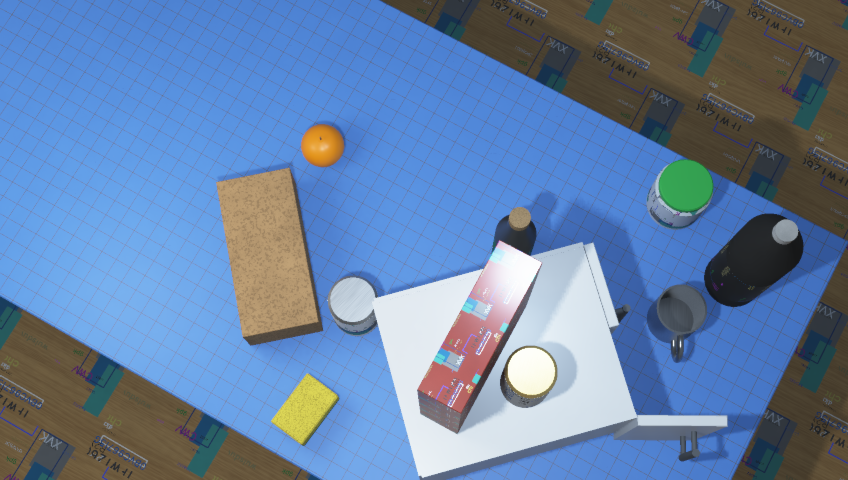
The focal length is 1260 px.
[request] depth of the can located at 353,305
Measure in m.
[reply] 1.83 m.
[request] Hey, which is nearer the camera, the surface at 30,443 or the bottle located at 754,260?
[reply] The bottle located at 754,260.
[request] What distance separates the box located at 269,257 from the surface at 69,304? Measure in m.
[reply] 0.33 m.
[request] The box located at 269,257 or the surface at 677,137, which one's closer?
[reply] The box located at 269,257.
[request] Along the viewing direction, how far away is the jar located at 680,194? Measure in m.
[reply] 1.86 m.
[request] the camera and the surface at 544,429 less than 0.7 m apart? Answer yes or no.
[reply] No.
